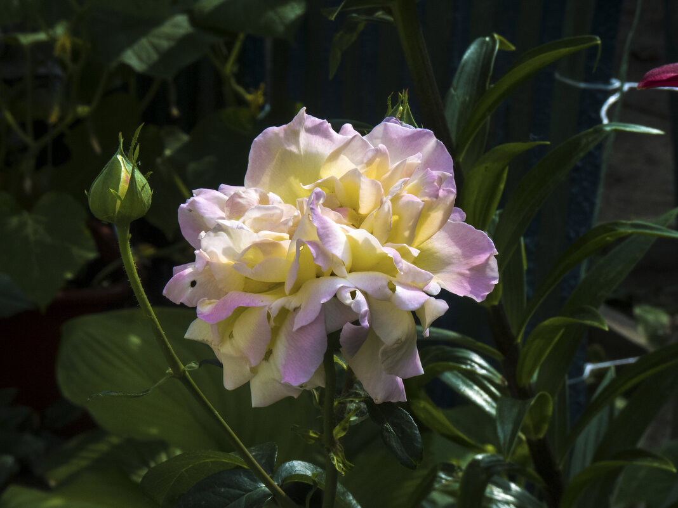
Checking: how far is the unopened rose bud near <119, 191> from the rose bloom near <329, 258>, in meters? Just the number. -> 0.074
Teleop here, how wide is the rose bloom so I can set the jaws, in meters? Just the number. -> 0.101
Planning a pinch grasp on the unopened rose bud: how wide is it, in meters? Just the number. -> 0.020
